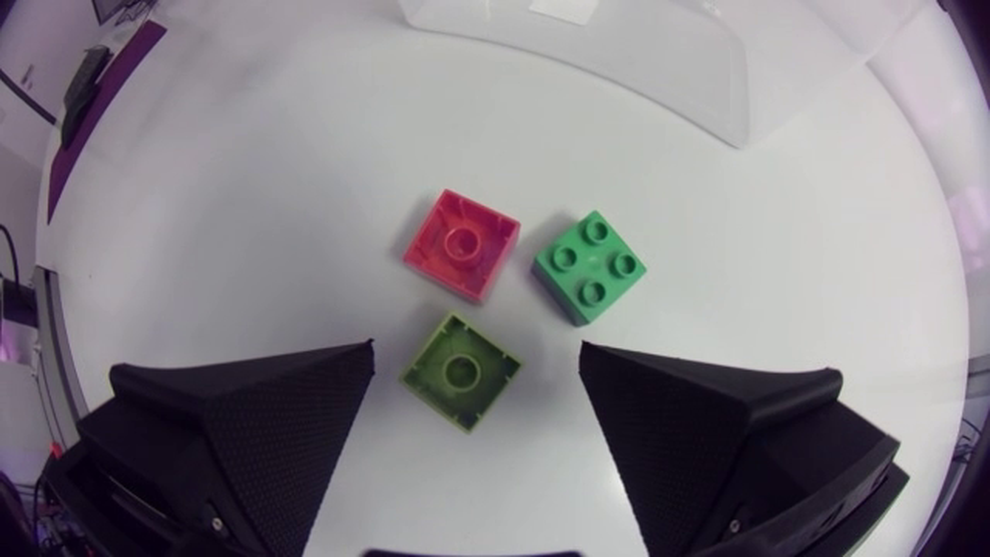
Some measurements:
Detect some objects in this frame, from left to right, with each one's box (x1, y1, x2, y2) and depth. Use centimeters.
bright green toy block: [401, 313, 521, 433]; 11.7 cm
red toy block: [404, 190, 520, 303]; 13.1 cm
bright green toy block: [532, 210, 647, 326]; 12.3 cm

